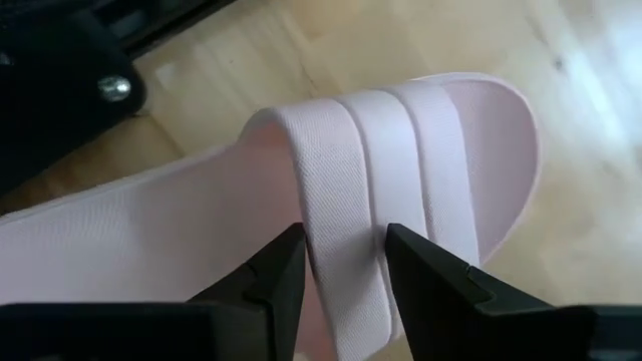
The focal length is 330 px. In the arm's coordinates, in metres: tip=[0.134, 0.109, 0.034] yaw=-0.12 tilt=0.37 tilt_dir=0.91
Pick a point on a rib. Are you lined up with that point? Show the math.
Rib: pixel (341, 231)
Spot straight below the gripper: (353, 239)
Offset right in the image ≈ -0.006 m
Offset up in the image ≈ 0.004 m
Image right, in the arm's axes = (cos(yaw), sin(yaw)) = (cos(-0.12), sin(-0.12)) = (0.993, -0.120)
Image up, in the arm's axes = (-sin(yaw), cos(yaw)) = (0.120, 0.993)
Move = offset right · image right + offset up · image up = -0.006 · (0.993, -0.120) + 0.004 · (0.120, 0.993) = (-0.005, 0.005) m
Target = tip + move = (0.134, 0.109) + (-0.005, 0.005) = (0.129, 0.114) m
Distance to move = √((-0.005)² + 0.005²) = 0.007 m
Lined up (within 0.02 m)? 0.007 < 0.02, so yes
